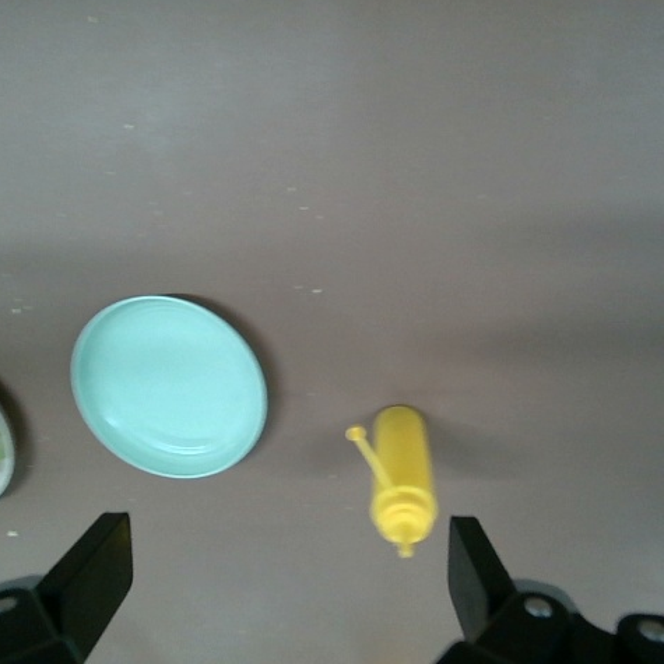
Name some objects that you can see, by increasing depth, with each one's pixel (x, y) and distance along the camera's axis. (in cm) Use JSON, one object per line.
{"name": "yellow squeeze bottle", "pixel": [404, 506], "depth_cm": 39.7}
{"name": "light blue plate", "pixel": [167, 385], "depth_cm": 55.8}

